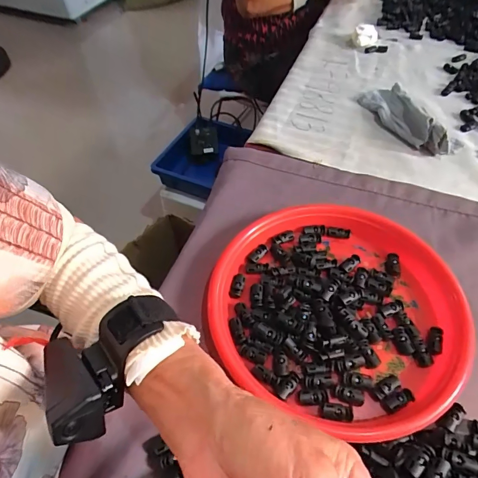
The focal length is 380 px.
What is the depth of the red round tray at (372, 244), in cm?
39.5
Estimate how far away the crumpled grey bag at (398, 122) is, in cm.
59.4
